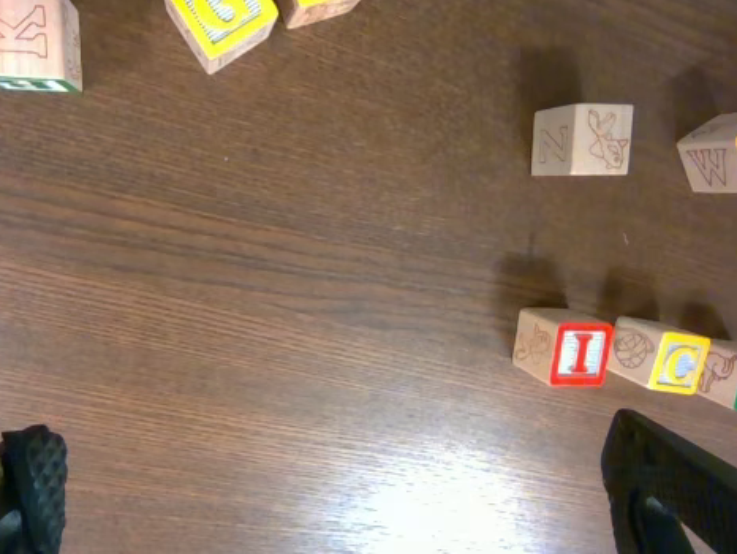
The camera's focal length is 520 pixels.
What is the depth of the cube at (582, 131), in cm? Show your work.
Real size ≈ 2.9 cm
Edge pixels: (582, 105), (582, 174)
Size in the image = 174 - 105 = 69 px
Depth = focal length · real size / size in the image = 520 · 2.9 / 69 = 21.9 cm
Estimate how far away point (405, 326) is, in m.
0.249
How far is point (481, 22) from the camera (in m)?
0.231
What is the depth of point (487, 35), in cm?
23.3
